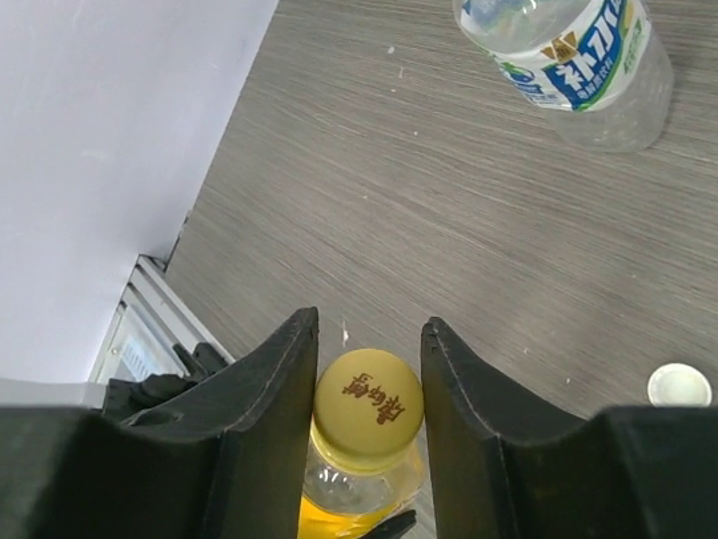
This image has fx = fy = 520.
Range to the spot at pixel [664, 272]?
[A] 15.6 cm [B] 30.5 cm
B
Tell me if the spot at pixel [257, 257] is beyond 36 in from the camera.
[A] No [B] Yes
A
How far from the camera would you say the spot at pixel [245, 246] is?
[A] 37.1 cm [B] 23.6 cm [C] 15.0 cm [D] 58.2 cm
D
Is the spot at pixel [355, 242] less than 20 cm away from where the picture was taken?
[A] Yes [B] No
B
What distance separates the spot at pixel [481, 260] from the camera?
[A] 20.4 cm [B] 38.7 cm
B
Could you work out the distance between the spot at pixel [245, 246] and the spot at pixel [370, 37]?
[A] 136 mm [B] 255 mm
B
